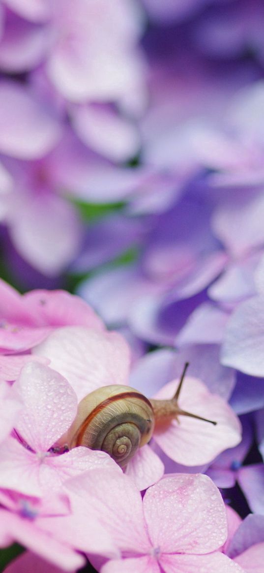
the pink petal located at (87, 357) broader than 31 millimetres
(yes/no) No.
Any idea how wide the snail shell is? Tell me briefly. Best guess: 16 millimetres.
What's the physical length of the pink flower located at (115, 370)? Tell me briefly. 43 millimetres.
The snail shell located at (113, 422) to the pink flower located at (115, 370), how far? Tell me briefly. approx 22 millimetres
